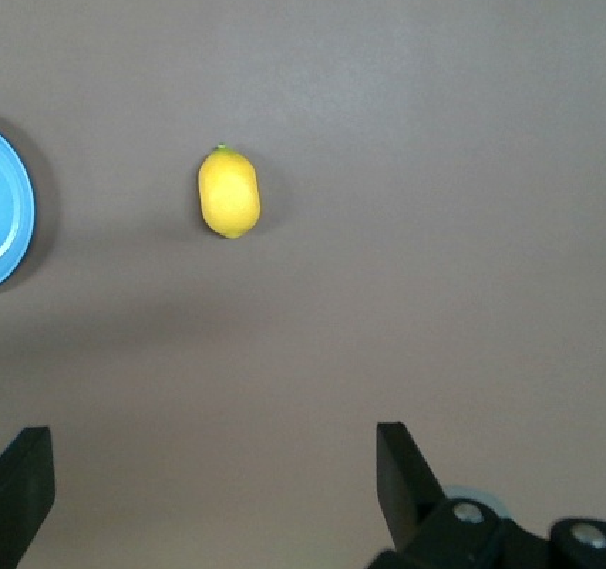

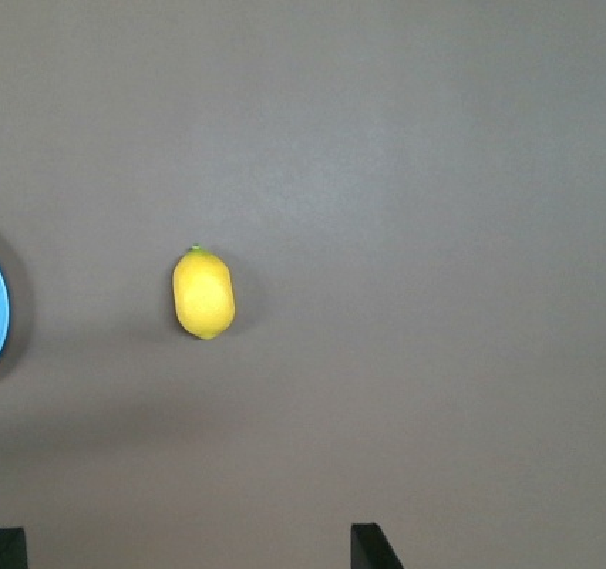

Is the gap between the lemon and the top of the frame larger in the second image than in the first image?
yes
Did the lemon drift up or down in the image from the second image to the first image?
up
